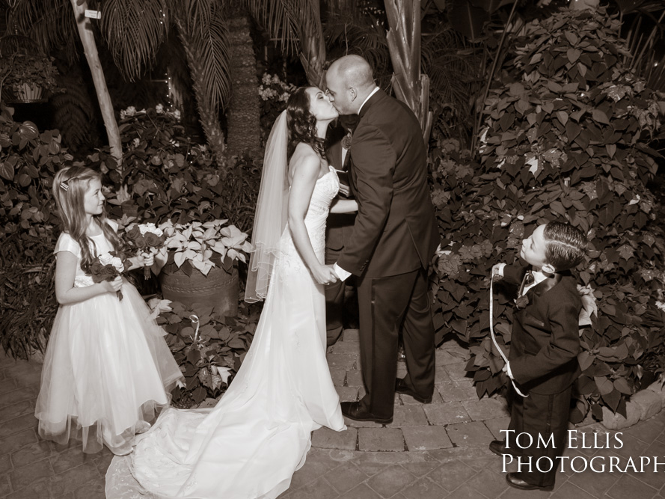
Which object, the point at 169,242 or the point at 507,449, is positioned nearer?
the point at 507,449

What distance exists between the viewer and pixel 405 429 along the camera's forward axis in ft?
11.1

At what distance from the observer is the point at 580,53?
11.8ft

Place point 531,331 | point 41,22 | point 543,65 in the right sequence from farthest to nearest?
point 41,22, point 543,65, point 531,331

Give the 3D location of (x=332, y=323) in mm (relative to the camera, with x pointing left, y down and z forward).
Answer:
(0, 624, 4332)

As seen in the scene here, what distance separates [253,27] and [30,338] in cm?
529

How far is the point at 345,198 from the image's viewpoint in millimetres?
3930

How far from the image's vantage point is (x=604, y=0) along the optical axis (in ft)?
19.0

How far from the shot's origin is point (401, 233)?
313 centimetres

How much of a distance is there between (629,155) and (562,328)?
190 cm

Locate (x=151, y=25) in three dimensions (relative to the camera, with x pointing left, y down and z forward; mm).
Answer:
(1548, -1913, 4396)

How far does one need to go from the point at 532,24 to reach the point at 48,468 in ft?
15.2

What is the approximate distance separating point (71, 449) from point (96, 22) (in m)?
3.87

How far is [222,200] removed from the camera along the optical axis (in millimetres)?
4598

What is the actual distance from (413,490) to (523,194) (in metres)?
2.26

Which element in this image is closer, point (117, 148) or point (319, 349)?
point (319, 349)

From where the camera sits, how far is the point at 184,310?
4.11 meters

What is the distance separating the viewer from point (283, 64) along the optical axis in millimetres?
8336

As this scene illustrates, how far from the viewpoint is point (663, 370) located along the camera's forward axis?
144 inches

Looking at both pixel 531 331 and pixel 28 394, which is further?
pixel 28 394

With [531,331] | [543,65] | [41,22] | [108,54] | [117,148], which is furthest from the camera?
[108,54]

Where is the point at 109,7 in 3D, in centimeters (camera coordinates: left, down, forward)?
(186, -202, 429)

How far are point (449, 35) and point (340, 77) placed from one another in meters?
3.99
